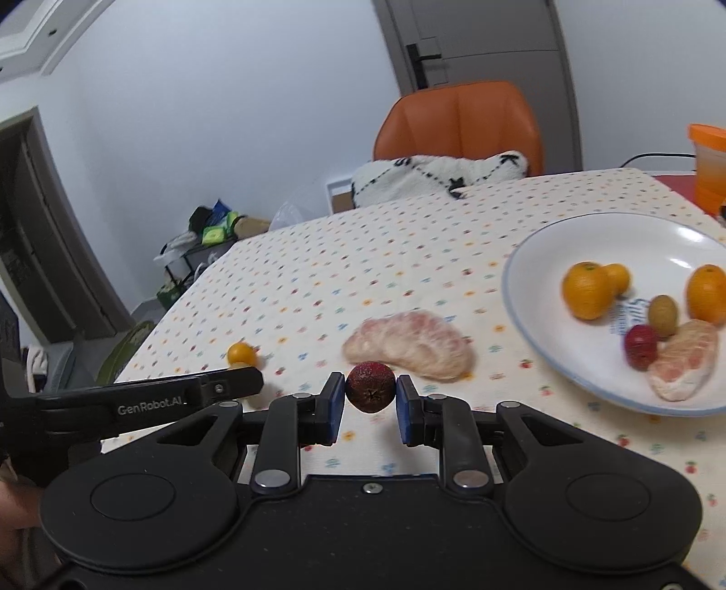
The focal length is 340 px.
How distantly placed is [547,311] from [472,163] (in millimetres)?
685

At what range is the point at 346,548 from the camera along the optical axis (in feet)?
0.133

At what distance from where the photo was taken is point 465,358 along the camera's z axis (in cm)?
20.1

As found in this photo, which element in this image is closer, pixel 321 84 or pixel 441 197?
pixel 441 197

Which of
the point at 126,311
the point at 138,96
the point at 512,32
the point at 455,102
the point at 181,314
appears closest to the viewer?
the point at 181,314

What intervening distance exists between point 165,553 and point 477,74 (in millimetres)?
1762

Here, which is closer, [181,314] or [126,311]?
[181,314]

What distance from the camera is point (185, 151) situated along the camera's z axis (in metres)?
1.653

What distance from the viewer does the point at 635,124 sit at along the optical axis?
847mm

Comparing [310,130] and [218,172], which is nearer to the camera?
[310,130]

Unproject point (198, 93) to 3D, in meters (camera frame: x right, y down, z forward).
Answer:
(-0.972, -1.152, 1.450)

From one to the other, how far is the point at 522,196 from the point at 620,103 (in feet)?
3.646

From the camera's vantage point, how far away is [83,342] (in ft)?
7.824

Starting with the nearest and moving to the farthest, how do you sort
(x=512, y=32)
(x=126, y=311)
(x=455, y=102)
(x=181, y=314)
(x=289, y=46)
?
(x=181, y=314) → (x=455, y=102) → (x=512, y=32) → (x=289, y=46) → (x=126, y=311)

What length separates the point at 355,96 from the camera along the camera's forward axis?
144.3 centimetres

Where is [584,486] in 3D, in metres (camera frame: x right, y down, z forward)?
(0.040, 0.035, 0.047)

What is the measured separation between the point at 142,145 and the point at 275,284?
81.77 inches

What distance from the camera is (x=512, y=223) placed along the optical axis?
0.349 metres

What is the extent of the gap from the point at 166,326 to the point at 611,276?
0.471m

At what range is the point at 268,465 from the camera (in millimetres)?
61

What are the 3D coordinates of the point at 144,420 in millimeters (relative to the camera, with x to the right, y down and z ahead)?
(-96, 51, 112)

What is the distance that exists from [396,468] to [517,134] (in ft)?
2.667

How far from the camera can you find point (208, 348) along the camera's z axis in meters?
0.309
